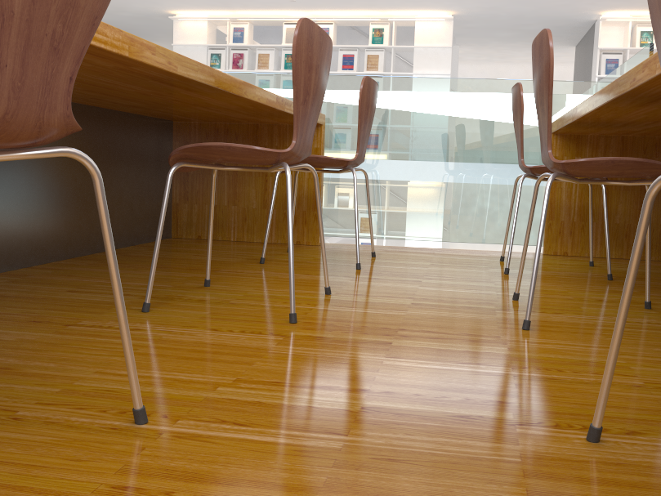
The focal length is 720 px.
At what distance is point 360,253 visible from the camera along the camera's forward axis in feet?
10.2

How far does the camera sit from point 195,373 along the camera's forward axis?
1.23 metres

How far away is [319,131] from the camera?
3.32 m

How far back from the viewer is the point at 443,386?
1202mm

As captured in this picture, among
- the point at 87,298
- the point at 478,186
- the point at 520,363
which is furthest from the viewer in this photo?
the point at 478,186

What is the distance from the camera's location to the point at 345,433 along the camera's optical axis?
97 centimetres

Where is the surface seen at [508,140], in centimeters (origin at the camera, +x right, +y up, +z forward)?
(83, 50, 335)

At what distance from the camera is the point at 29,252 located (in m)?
2.38

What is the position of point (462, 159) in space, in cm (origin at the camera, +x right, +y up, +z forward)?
(62, 41, 339)

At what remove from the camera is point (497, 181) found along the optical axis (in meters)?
3.38

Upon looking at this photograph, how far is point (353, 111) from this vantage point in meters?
3.42

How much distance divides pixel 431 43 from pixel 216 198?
6.29 m

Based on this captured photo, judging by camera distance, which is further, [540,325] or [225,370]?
[540,325]

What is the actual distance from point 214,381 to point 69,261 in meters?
1.55

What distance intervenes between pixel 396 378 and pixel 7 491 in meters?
0.65

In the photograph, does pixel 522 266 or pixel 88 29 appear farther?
pixel 522 266

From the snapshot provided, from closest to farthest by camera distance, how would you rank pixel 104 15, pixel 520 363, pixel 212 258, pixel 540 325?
pixel 520 363
pixel 540 325
pixel 212 258
pixel 104 15

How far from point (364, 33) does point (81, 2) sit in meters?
10.9

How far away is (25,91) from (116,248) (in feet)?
7.52

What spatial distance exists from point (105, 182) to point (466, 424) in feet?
7.15

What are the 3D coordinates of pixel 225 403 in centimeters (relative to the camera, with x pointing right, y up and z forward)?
(-16, -23, 108)

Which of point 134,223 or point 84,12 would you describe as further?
point 134,223

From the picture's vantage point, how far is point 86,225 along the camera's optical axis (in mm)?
2725
